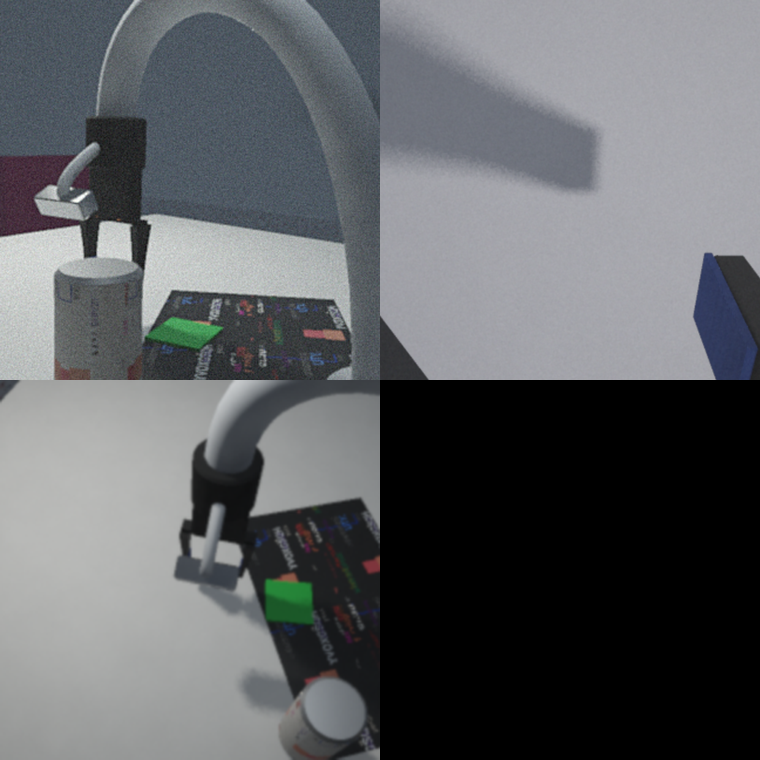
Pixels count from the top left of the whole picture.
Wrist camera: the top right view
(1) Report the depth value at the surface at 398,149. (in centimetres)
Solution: 14.3 cm from the camera.
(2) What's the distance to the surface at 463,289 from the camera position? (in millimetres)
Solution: Looks like 165 mm.
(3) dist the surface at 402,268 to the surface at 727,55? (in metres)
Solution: Straight line: 0.101 m.
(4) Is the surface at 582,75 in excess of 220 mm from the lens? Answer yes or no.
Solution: No.
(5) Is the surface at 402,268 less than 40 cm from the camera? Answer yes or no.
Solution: Yes.
